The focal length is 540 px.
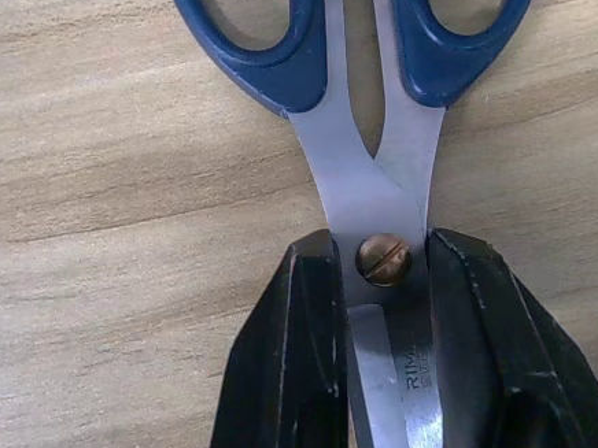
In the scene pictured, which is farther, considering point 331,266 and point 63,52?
point 63,52

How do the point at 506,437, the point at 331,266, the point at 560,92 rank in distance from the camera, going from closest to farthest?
the point at 506,437 → the point at 331,266 → the point at 560,92

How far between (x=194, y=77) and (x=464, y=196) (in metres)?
0.061

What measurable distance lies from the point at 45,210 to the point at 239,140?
0.143 feet

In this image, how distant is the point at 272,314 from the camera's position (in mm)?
78

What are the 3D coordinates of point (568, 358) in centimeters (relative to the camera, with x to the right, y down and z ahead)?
(3.5, 1.7, 6.8)

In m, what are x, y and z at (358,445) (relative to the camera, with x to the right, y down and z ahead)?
(0.011, 0.042, 0.103)

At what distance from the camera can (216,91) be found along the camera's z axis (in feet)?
0.374

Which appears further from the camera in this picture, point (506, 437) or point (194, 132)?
point (194, 132)

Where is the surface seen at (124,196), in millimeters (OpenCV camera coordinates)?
(-36, -6, 116)

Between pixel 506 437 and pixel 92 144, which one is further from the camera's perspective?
pixel 92 144

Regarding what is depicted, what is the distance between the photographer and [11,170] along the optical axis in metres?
0.118

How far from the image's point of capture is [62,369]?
117mm

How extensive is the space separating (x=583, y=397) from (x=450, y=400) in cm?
2.3

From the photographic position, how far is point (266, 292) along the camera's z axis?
0.083 metres

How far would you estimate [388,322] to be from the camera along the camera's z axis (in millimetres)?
101

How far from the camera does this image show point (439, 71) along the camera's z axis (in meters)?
0.102

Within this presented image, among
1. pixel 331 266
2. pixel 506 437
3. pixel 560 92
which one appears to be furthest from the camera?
pixel 560 92

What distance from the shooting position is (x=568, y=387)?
64 mm

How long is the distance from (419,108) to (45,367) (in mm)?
94

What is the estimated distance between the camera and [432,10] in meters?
0.109

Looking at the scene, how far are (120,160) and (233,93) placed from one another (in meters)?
0.028

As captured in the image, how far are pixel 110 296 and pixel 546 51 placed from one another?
0.104m
